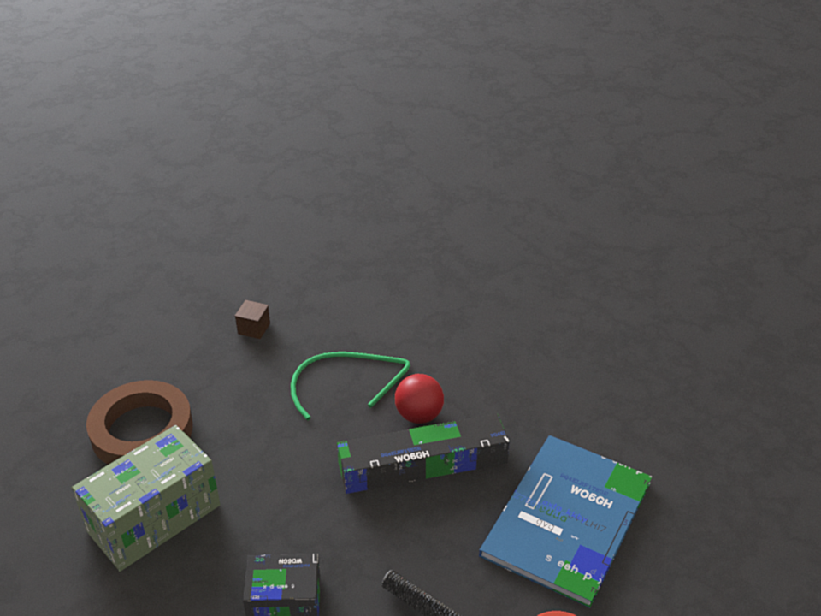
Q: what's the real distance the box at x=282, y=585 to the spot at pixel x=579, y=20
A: 4.5 ft
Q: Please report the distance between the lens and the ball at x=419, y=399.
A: 3.7 ft
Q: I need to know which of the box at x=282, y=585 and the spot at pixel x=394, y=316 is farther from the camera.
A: the spot at pixel x=394, y=316
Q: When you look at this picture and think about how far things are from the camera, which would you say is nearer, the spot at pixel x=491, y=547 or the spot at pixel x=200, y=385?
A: the spot at pixel x=491, y=547
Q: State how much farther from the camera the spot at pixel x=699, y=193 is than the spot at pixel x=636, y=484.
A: 1.4 ft
